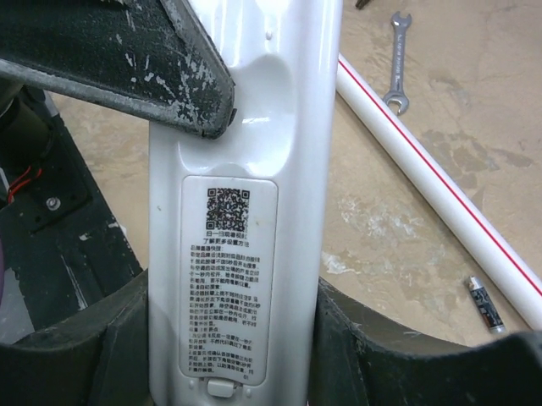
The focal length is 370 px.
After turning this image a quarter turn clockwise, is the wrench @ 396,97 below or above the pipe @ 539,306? Above.
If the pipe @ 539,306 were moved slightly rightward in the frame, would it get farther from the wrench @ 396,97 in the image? Yes.
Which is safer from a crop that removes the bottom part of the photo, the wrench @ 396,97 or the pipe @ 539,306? The wrench.
